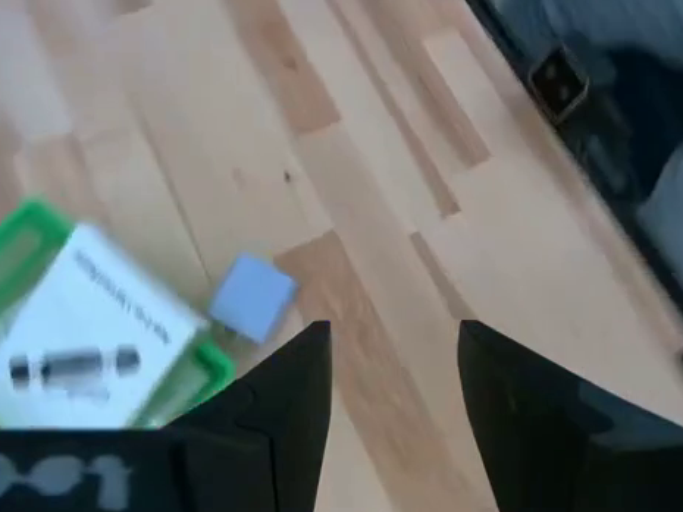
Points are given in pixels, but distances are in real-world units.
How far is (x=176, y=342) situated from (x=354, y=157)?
0.604ft

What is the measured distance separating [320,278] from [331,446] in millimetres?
106

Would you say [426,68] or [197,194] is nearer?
[197,194]

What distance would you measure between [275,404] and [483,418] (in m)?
0.044

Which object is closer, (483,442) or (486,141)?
(483,442)

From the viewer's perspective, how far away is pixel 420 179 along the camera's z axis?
343 mm

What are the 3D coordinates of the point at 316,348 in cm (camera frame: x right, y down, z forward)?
(-0.5, 1.7, 8.8)

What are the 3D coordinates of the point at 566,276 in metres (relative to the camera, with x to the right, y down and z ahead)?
(0.158, 0.015, 0.328)

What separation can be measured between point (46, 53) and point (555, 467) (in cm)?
42.0

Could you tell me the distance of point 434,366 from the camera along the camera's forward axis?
1.004ft

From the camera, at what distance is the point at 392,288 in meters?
0.319

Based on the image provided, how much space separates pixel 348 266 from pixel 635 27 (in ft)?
2.506

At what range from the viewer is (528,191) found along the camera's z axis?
1.133 ft

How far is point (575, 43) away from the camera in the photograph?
0.320 meters

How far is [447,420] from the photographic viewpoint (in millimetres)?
297

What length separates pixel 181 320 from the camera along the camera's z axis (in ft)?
0.754

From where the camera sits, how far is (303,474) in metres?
0.072

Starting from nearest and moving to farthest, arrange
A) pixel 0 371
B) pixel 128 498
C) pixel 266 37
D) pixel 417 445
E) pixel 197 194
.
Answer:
pixel 128 498 → pixel 0 371 → pixel 417 445 → pixel 197 194 → pixel 266 37

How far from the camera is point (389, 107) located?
0.358m

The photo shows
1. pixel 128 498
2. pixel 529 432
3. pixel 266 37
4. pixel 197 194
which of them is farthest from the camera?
pixel 266 37

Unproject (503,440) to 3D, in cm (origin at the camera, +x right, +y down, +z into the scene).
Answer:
(2.8, 3.3, 8.2)

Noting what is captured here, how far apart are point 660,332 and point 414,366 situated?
176mm

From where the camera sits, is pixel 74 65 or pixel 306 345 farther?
pixel 74 65
